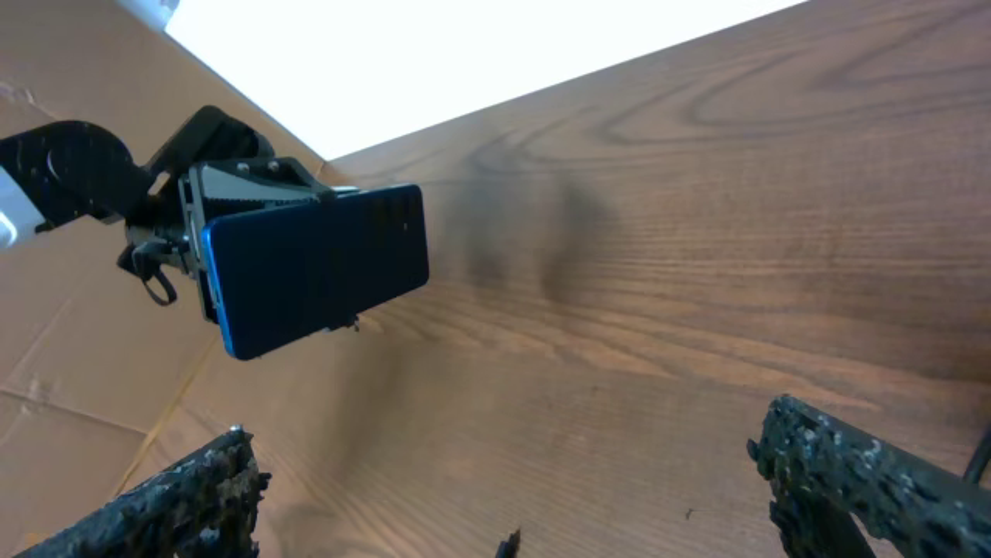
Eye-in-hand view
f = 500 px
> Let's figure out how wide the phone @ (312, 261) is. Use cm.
~7.0cm.
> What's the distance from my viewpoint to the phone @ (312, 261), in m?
~0.266m.
